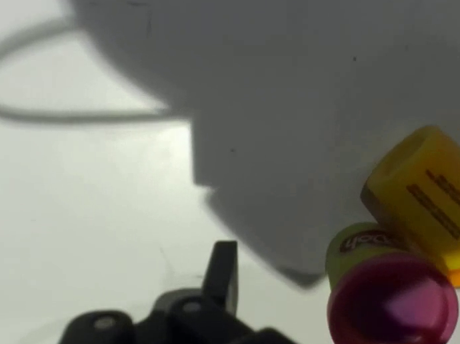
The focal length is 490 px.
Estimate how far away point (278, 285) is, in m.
0.247
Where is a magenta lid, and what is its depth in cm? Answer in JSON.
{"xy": [393, 309], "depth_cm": 19.2}
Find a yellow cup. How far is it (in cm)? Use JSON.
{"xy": [434, 196], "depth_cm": 19.1}
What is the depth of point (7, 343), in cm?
25.0
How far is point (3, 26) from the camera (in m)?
0.201
